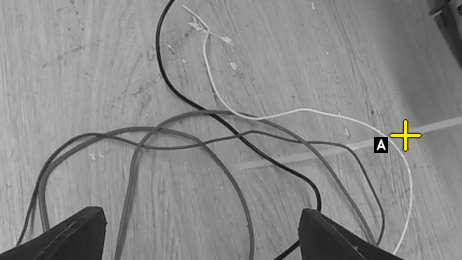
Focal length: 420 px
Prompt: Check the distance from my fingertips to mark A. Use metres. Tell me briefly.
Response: The fingertips are 0.297 m from mark A.

